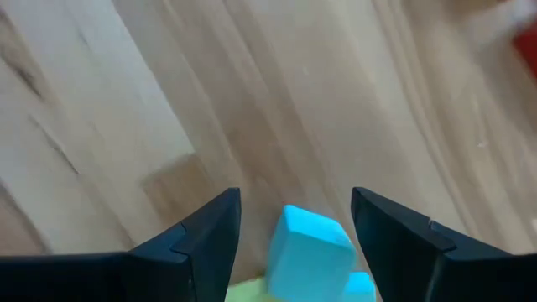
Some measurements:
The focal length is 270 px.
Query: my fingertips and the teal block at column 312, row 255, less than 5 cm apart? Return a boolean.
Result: True
